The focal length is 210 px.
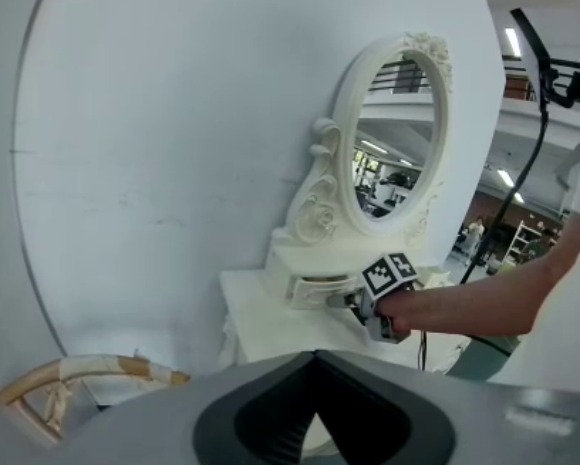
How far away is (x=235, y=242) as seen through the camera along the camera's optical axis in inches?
22.81

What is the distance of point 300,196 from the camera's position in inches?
21.92

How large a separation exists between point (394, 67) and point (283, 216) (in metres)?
0.707

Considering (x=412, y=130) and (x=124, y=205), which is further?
(x=412, y=130)

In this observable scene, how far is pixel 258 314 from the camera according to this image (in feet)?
1.499

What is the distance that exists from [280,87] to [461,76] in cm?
91.1

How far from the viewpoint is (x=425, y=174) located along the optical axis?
853 mm

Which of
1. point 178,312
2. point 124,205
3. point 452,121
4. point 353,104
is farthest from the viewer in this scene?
point 452,121

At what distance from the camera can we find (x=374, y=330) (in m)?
0.356

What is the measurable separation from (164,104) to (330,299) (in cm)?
55.8

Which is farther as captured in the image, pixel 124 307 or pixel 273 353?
pixel 124 307

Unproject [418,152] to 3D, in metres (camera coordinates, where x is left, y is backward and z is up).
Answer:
(-0.603, -0.897, 0.391)

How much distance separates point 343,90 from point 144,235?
617 mm

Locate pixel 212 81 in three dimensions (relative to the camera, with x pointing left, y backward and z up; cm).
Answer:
(17.1, -41.2, 33.0)

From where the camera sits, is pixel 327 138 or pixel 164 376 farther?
pixel 327 138

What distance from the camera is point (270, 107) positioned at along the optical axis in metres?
0.484

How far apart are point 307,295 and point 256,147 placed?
380 millimetres

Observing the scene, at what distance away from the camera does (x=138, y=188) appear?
432 millimetres

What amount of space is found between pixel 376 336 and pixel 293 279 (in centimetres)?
22.1

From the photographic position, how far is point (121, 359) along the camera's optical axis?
0.337m

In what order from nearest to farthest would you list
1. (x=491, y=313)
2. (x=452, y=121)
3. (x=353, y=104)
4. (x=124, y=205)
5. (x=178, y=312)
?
(x=491, y=313) → (x=124, y=205) → (x=353, y=104) → (x=178, y=312) → (x=452, y=121)

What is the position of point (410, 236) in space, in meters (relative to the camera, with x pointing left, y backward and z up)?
(-0.559, -0.912, -0.013)

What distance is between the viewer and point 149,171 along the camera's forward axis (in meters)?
0.431
